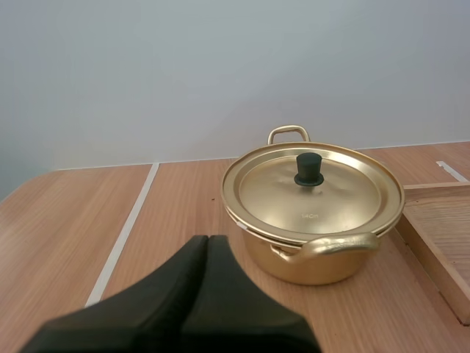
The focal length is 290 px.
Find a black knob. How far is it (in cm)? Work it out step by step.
Pixel: (308, 169)
Opposite edges: (309, 152), (309, 186)
Apparent span = 186 - 152 = 34 px
Actual span ~ 3.2 cm
Distance from the camera = focal length * actual span / apparent span = 290 * 3.2 / 34 = 27.3 cm
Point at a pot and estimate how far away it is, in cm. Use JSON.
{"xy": [315, 221], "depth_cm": 23.2}
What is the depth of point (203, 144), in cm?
47.9
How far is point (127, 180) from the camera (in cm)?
44.9
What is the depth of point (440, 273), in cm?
24.6
